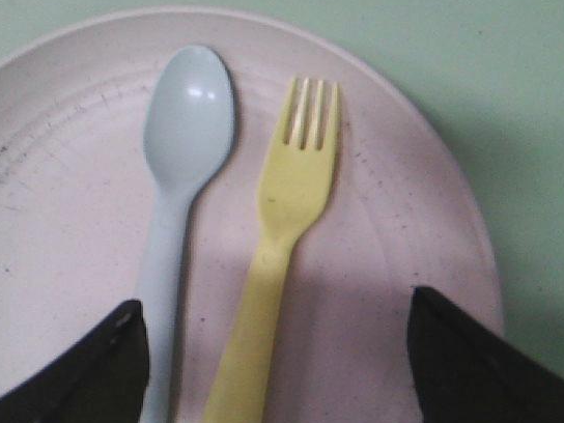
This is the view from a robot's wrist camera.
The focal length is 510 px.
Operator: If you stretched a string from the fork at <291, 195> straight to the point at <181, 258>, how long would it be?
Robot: 44 millimeters
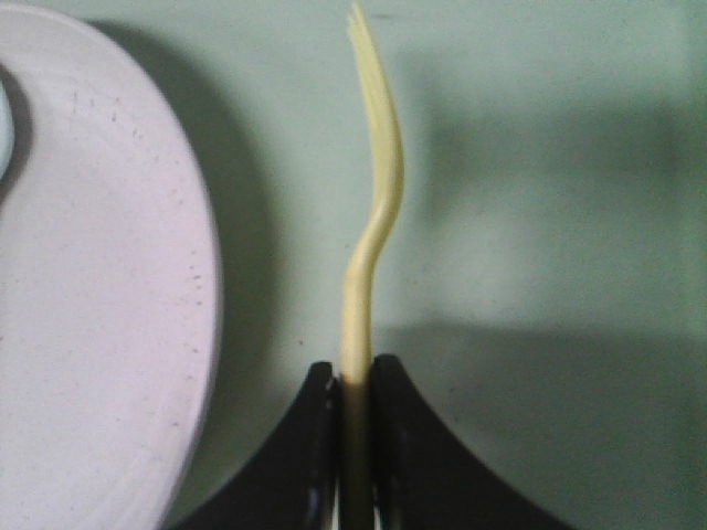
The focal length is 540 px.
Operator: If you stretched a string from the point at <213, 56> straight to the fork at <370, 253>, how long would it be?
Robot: 96 millimeters
